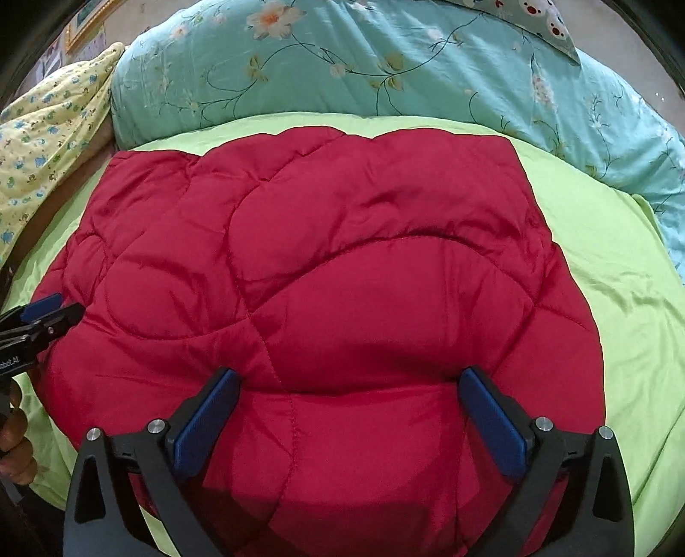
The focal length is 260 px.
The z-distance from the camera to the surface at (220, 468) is 8.3 cm.
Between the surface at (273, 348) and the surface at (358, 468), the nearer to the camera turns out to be the surface at (358, 468).
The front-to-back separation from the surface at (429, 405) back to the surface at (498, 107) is 24.2 cm.
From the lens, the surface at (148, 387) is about 9.2 cm away.
